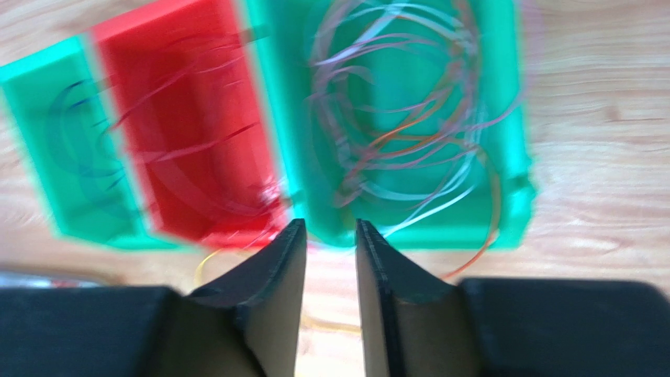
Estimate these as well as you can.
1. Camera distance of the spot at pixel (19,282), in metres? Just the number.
0.494
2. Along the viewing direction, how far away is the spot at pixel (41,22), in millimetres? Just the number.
339
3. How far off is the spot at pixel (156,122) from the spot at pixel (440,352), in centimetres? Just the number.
25.9
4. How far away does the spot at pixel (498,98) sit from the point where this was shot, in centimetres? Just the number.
13.8
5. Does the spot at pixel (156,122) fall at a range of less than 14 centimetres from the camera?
no
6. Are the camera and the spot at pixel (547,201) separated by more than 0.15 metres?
yes
